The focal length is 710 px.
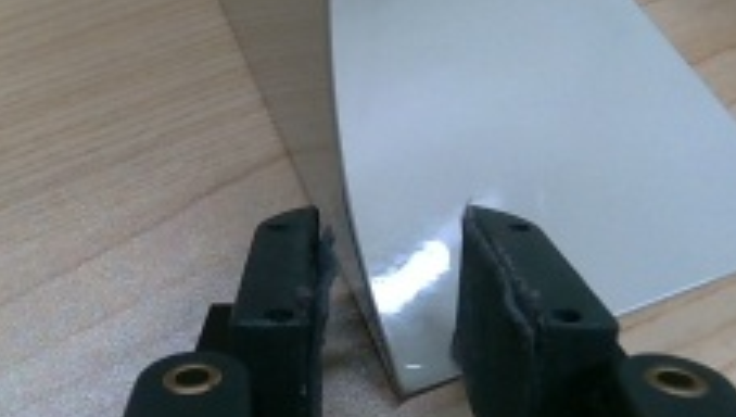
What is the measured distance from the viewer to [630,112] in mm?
143

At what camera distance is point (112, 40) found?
0.465 feet

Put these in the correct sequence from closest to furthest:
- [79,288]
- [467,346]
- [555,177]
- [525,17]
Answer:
1. [467,346]
2. [79,288]
3. [555,177]
4. [525,17]

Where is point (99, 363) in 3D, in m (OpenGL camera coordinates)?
(-0.041, -0.024, -0.105)

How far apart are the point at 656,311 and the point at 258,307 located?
76 mm

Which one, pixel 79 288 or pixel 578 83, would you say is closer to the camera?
pixel 79 288

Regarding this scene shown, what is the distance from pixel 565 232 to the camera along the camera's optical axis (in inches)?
4.97

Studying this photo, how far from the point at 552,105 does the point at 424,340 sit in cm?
5.7

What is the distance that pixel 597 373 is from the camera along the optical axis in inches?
2.67

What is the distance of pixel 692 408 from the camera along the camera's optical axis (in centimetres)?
6.1

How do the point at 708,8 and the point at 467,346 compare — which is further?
the point at 708,8

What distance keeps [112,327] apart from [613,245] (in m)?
0.09

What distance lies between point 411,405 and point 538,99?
0.225 ft

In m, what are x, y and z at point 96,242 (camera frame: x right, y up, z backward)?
(-0.046, -0.006, -0.116)

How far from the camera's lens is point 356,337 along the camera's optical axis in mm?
112

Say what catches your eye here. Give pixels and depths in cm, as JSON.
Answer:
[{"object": "flat foot plate", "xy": [542, 115], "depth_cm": 14.1}]

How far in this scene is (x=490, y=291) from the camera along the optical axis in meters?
0.08

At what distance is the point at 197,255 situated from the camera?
0.384 ft
